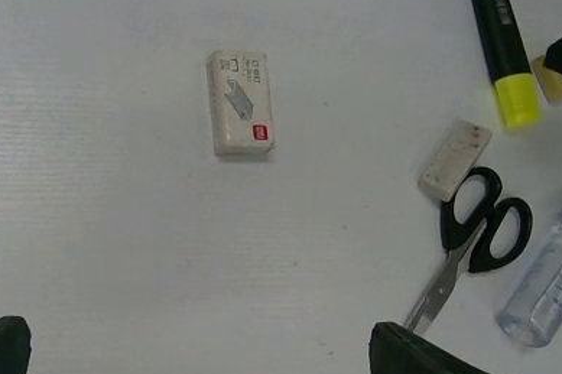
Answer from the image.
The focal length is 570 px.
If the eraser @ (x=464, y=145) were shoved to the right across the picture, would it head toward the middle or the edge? the edge
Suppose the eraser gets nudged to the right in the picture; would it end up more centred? no
